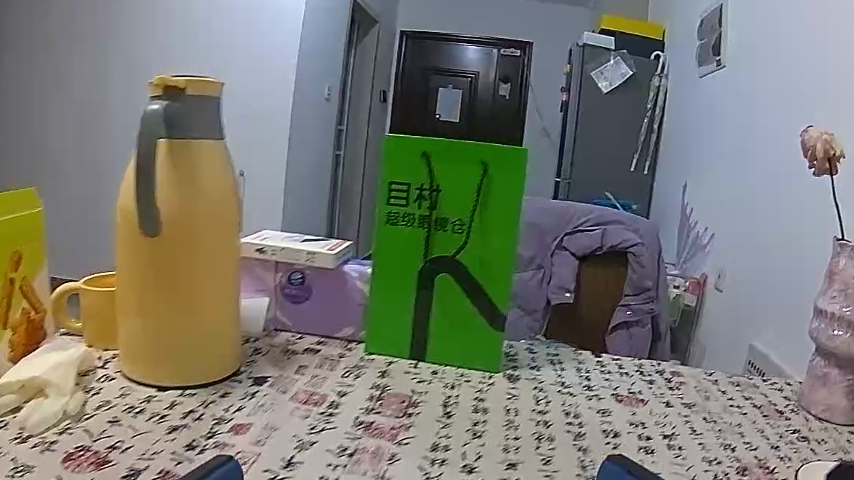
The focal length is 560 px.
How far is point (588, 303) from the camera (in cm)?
128.6
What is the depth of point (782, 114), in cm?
140.9
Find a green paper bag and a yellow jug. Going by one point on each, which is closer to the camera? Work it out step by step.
Green paper bag: at (451, 198), depth ≈ 63.2 cm
Yellow jug: at (178, 192), depth ≈ 47.7 cm
Comparison: 47.7 < 63.2
Answer: yellow jug
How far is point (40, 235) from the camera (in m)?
0.50
